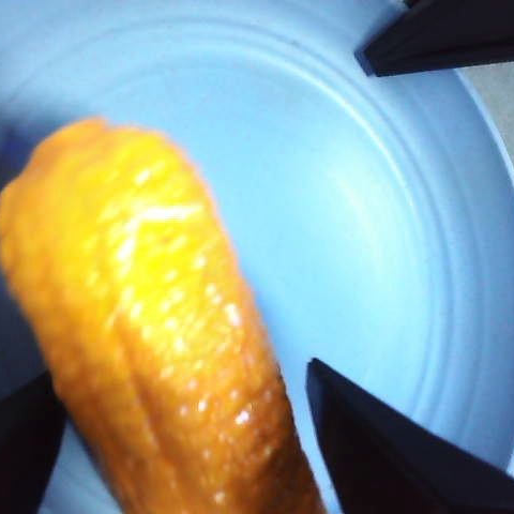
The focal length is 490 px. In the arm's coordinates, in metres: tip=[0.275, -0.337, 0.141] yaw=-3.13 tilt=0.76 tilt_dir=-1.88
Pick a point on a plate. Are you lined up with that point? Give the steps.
Plate: at (366, 192)
Where the gripper would land if lowered vertically: (194, 374)
Gap right in the picture ≈ 0.077 m
Gap up in the picture ≈ 0.074 m
Picture right, in the arm's axes = (cos(yaw), sin(yaw)) = (cos(-3.13), sin(-3.13)) = (-1.000, -0.012)
Picture up, in the arm's axes = (-sin(yaw), cos(yaw)) = (0.012, -1.000)
Move = gap right * picture right + gap up * picture up = 0.077 * (-1.000, -0.012) + 0.074 * (0.012, -1.000) = (-0.076, -0.075) m
New position = tip + move = (0.275, -0.337) + (-0.076, -0.075) = (0.199, -0.412) m
Distance to move = sqrt((-0.076)^2 + (-0.075)^2) = 0.107 m
Lined up (within 0.02 m)? 0.107 >= 0.02, so no
